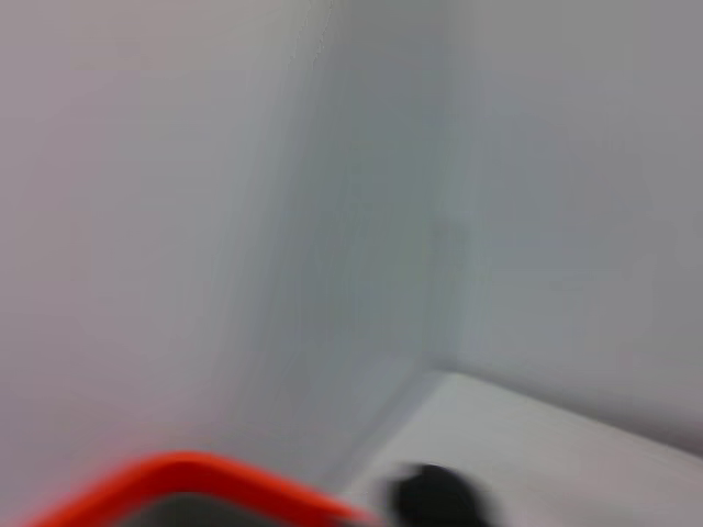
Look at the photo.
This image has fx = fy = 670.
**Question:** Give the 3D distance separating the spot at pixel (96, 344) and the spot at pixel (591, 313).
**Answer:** 65.1 cm

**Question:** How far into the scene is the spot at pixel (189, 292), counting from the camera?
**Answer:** 41.0 cm

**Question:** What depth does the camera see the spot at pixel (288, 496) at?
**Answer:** 38.9 cm

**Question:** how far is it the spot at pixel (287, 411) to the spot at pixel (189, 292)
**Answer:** 17.8 cm

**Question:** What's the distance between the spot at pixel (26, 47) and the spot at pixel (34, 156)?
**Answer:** 4.6 cm

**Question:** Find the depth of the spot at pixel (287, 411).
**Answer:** 54.8 cm

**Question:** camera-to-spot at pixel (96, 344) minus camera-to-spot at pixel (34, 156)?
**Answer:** 5.4 cm

